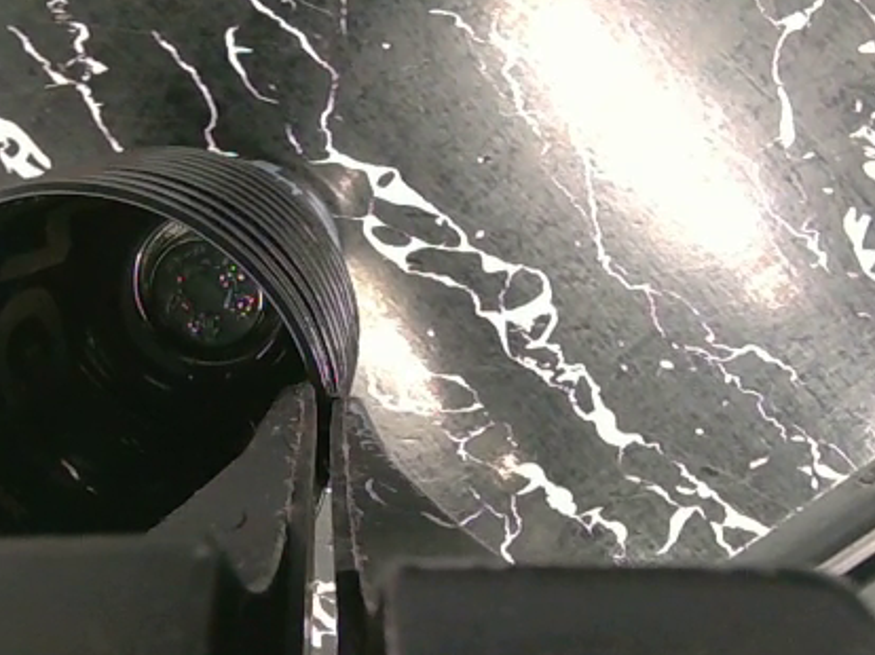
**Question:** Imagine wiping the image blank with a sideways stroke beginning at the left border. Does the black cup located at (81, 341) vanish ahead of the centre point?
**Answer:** yes

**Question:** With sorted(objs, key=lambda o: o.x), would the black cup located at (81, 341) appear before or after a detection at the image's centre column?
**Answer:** before

